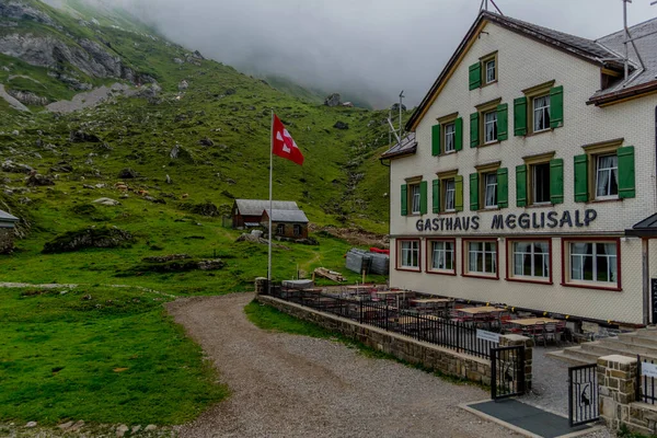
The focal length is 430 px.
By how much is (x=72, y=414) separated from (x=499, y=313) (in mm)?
18124

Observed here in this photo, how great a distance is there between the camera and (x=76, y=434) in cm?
996

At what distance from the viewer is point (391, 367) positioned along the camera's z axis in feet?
48.9

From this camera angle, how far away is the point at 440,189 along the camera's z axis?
27.1 meters

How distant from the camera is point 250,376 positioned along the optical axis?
1419 centimetres

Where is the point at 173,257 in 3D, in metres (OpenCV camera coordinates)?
(-15.09, 3.78, 41.97)

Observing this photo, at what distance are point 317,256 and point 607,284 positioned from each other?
35.4m

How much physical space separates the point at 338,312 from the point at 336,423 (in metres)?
10.7

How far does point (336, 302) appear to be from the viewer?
75.4ft

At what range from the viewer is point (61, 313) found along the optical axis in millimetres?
24094

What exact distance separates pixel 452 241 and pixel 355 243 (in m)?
36.6

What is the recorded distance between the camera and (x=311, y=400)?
11992 millimetres

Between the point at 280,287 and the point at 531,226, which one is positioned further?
the point at 280,287

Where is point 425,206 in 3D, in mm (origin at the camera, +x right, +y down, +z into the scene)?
(6337, -823, 28188)

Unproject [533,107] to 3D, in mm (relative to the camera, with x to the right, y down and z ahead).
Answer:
(10412, -5636, 21859)

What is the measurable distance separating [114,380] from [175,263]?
1067 inches

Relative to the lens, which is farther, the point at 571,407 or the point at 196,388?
the point at 196,388

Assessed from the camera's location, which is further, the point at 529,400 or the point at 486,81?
the point at 486,81

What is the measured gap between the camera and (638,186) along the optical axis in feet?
55.8

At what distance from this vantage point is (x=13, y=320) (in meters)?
22.6

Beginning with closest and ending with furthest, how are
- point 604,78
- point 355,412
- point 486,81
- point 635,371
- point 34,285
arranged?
point 635,371, point 355,412, point 604,78, point 486,81, point 34,285

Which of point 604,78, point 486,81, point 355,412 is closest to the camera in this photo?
point 355,412

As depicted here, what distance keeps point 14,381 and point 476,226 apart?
2170 cm
